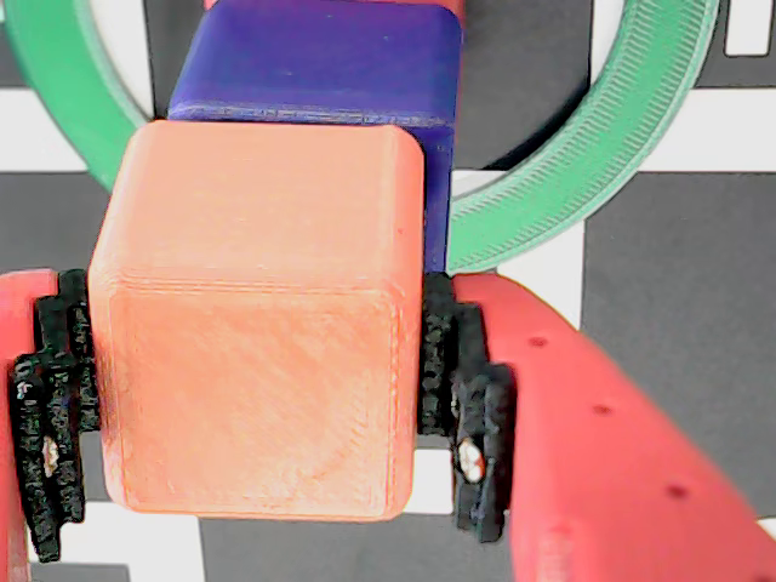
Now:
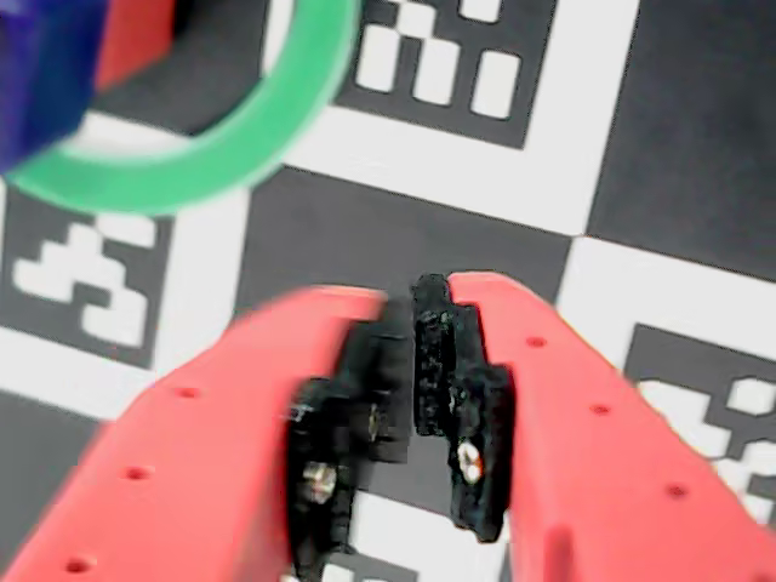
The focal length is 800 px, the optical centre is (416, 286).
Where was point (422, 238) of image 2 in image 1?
[697, 213]
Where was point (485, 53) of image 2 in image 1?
out of view
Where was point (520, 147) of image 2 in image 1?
out of view
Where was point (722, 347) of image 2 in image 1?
out of view
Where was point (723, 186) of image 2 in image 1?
out of view
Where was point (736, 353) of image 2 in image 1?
out of view
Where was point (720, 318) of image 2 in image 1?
out of view
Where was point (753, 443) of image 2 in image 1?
out of view
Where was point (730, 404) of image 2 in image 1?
out of view
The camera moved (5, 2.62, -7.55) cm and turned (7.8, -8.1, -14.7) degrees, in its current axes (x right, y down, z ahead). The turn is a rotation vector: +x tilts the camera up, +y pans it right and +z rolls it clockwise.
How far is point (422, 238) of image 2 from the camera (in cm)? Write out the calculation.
In image 1: (697, 213)
Lens distortion: small
Without the rotation = (697, 213) rotated by (-7.8, 8.1, 14.7) degrees = (828, 414)
Disparity in x = 828 - 422 = 406 px
Pixels from centre = 828 - 416 = 412 px
Depth = (focal length * move right - pixels from centre * move ahead) / disparity = (800 * 5 - 412 * (-7.55)) / 406 = (4000 - (-3110.6)) / 406 = 7110.6 / 406 = 17.5 cm
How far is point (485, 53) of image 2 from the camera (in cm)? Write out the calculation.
In image 1: out of view, so can't triangulate
Depth by eye: about 16.3 cm
